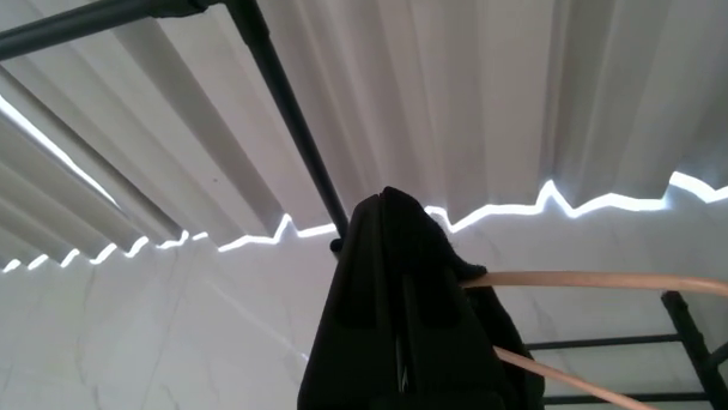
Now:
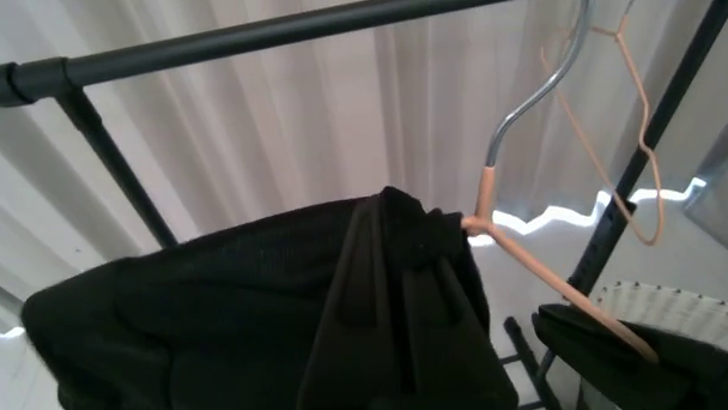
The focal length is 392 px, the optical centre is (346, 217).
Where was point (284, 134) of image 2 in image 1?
[425, 62]
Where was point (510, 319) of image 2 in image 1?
[672, 293]
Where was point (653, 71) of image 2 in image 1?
out of view
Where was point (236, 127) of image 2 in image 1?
[373, 54]
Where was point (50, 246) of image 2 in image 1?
[194, 172]
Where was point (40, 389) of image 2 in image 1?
[188, 293]
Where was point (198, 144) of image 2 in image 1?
[331, 73]
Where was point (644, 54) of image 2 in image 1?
out of view
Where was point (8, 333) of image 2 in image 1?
[163, 245]
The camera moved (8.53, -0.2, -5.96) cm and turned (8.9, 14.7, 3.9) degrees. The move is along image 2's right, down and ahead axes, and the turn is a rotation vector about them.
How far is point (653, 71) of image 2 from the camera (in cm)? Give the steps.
In image 1: out of view, so can't triangulate
Depth by eye: about 104.6 cm
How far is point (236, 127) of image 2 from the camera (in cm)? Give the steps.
In image 1: (373, 54)
Lens distortion: small
With the camera's turn undone = (373, 54) rotated by (-8.9, -14.7, -3.9) degrees = (264, 122)
Parallax in x = 264 - 236 = 28 px
Pixels from centre = 264 - 346 = -82 px
Depth = (focal length * move right - pixels from centre * move ahead) / parallax = (392 * 8.53 - (-82) * (-5.96)) / 28 = (3343.76 - 488.72) / 28 = 2855.04 / 28 = 102.0 cm
